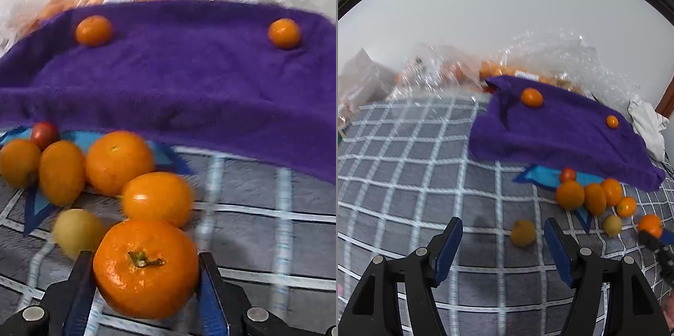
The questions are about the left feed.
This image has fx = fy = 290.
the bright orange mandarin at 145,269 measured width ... 3.9 centimeters
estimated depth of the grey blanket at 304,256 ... 12.8 centimeters
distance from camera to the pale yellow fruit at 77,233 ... 14.0 centimeters
